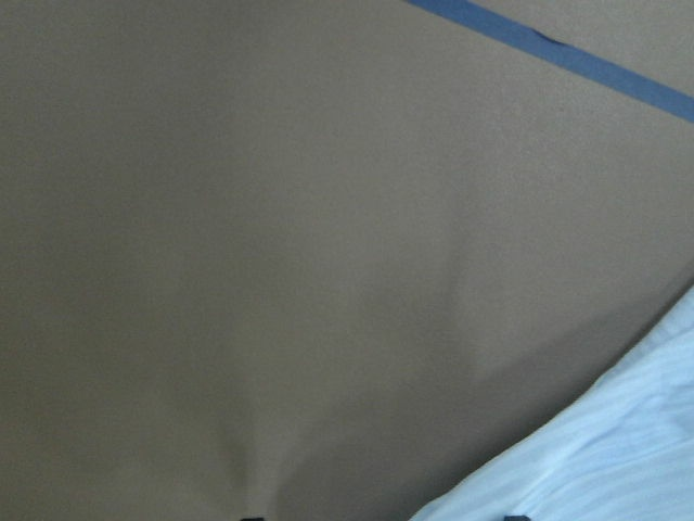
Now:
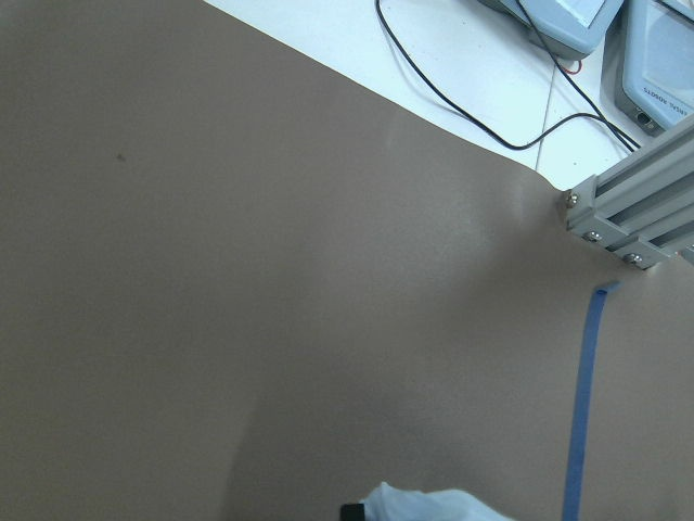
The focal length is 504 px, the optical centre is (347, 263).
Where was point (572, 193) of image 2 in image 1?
out of view
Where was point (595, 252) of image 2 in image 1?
out of view
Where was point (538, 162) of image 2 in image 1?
out of view
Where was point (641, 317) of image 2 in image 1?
out of view
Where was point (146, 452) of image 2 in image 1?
out of view
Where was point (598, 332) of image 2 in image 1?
out of view
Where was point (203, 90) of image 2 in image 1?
out of view
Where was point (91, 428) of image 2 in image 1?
out of view
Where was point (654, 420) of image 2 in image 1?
out of view
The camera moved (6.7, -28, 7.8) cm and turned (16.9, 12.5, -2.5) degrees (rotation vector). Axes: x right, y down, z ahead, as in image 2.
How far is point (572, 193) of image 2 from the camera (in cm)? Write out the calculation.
In image 1: out of view, so can't triangulate
Depth ≈ 32.6 cm
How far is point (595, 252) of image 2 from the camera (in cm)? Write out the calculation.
In image 1: out of view, so can't triangulate
Depth ≈ 32.1 cm
